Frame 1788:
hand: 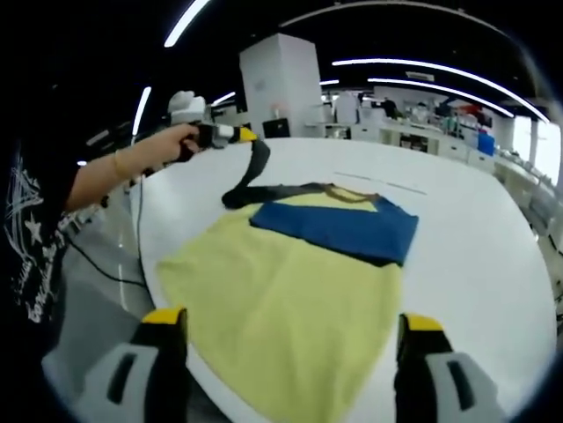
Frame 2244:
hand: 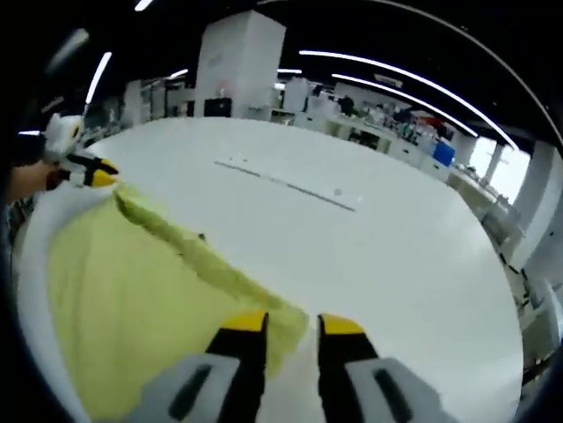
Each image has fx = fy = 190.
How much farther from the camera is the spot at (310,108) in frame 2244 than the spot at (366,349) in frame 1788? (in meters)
1.747 metres
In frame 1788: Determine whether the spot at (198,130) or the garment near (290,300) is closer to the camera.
the garment near (290,300)
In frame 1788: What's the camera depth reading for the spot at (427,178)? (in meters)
about 0.469 metres
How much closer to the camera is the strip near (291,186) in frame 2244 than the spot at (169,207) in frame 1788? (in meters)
0.226 metres
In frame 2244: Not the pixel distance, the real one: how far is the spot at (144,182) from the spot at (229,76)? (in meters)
about 2.894 metres
